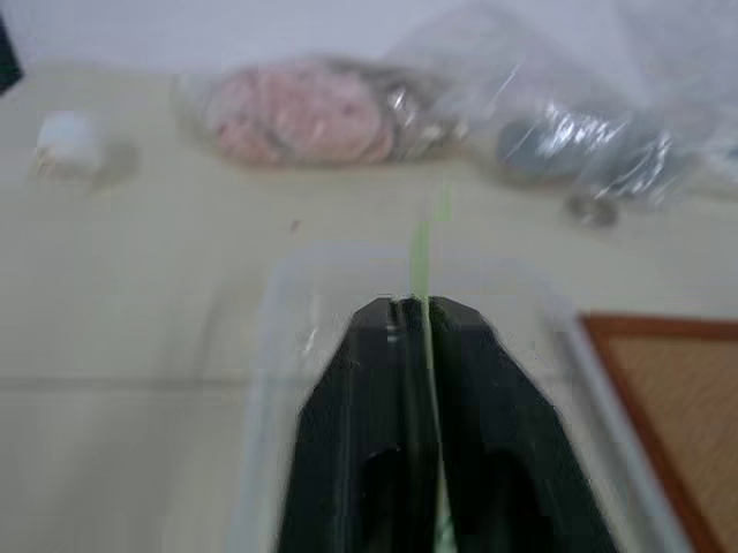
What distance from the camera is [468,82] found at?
0.393 metres

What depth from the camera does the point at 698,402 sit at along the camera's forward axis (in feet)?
0.823

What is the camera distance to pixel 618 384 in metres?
0.250

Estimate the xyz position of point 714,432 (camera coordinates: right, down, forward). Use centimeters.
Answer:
(18.3, 8.2, 23.8)

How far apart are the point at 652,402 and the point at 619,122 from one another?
286mm

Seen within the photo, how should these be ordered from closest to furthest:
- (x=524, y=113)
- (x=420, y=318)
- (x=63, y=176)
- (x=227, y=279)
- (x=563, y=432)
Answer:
(x=563, y=432)
(x=420, y=318)
(x=227, y=279)
(x=63, y=176)
(x=524, y=113)

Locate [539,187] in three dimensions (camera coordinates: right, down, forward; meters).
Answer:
(0.158, -0.087, 0.423)

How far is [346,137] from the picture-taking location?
0.379 meters

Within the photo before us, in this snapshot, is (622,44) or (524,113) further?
(622,44)

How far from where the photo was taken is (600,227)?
1.274 ft

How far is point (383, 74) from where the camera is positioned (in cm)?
41.2

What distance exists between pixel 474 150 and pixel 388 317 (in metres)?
0.363

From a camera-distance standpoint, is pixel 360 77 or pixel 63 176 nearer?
pixel 63 176

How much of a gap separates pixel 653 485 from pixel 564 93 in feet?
1.116

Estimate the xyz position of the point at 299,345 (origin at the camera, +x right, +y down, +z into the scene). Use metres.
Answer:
(-0.039, 0.036, 0.248)

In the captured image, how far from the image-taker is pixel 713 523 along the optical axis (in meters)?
0.200

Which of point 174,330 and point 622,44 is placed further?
point 622,44

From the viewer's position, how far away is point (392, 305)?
0.092 m

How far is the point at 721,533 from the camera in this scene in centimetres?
19.7

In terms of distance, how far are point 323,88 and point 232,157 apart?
0.097 meters

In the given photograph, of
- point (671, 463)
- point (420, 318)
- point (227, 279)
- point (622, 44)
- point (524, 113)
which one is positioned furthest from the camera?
point (622, 44)

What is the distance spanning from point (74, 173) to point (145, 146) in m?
0.062

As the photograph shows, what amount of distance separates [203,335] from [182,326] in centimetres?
1.4
